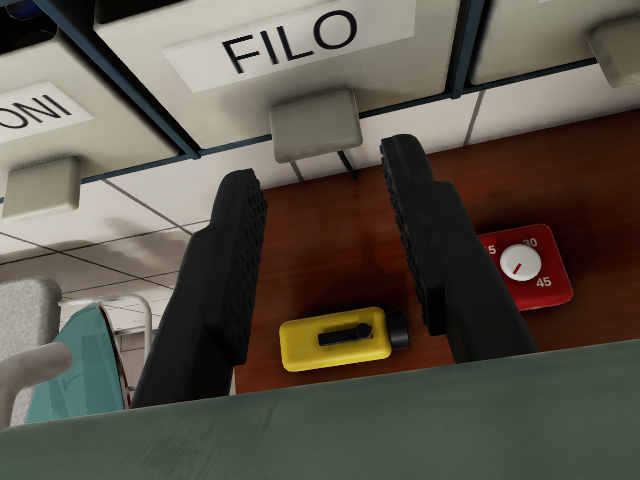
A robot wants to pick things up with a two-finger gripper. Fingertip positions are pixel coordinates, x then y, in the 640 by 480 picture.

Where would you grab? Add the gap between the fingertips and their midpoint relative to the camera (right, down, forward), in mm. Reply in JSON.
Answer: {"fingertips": [[339, 304], [351, 375]], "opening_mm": 72, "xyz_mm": [26, 102, 392]}

